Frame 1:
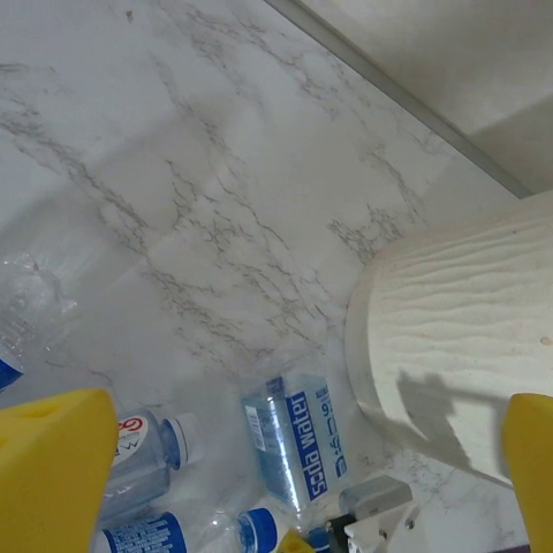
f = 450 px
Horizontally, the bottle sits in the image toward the left.
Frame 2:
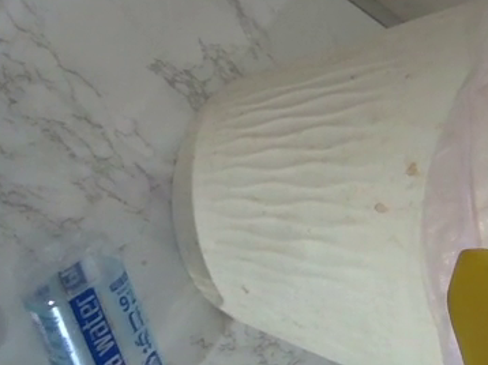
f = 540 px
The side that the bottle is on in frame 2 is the left.
